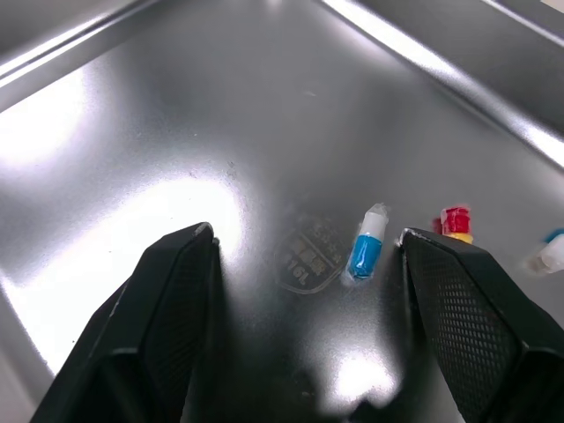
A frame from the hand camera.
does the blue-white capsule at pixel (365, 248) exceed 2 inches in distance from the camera yes
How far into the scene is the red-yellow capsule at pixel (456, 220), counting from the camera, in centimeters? 10.3 centimeters
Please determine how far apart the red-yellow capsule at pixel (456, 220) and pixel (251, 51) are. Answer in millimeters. 98 millimeters
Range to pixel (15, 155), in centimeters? 10.8 centimeters
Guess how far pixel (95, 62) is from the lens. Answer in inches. 5.0 inches
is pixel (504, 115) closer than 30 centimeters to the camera yes
